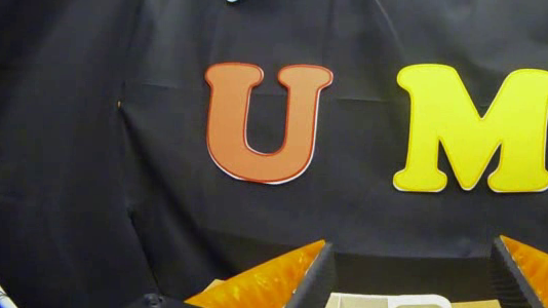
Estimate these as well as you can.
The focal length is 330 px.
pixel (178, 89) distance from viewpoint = 749 mm.
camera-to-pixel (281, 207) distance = 680 mm.
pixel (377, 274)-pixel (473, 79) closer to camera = Pixel (473, 79).
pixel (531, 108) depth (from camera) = 466 mm.
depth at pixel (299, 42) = 656 mm.
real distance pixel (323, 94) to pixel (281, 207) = 277 mm.
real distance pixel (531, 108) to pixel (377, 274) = 503 mm.
